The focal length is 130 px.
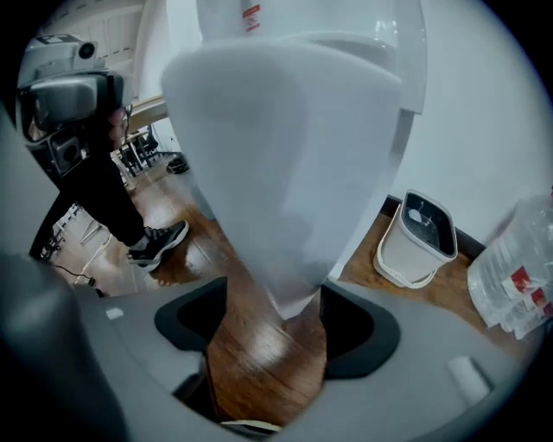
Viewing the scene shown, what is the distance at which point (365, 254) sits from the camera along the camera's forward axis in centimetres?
34.7

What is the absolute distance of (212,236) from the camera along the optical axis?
49.4cm

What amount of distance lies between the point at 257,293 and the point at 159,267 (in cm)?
45.2

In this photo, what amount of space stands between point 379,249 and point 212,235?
1.858ft

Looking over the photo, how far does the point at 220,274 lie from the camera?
377mm

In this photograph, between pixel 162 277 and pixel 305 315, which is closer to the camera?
pixel 305 315

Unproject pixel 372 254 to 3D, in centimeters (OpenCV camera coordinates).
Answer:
(29.7, 11.5, 34.3)

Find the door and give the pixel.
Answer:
[276,173]

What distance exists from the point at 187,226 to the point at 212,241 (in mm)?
159

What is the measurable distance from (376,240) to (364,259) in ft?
0.303

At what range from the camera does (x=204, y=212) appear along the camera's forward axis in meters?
0.566

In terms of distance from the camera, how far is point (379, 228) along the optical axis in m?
0.399

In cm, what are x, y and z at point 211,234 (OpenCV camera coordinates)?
(-27.2, 7.1, 50.5)

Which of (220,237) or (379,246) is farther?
(220,237)

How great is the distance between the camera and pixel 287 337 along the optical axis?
237mm

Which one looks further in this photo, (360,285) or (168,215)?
(168,215)

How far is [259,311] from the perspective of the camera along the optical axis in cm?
28.8

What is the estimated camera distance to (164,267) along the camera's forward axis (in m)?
0.416
